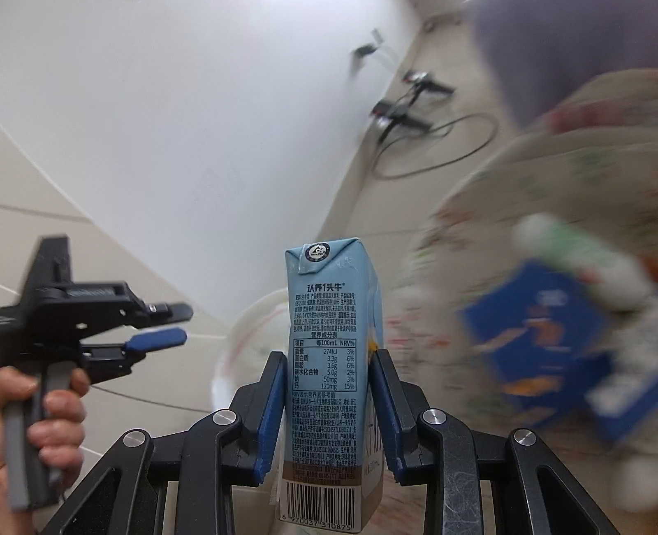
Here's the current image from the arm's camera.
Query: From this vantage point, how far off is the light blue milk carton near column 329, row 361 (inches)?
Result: 3.8
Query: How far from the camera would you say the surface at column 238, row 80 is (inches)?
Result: 21.7
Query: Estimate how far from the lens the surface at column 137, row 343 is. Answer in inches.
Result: 8.1
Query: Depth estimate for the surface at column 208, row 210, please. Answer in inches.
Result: 20.1
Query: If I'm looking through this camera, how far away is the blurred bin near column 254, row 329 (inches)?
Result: 14.2
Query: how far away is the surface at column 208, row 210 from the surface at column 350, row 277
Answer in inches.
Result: 19.7
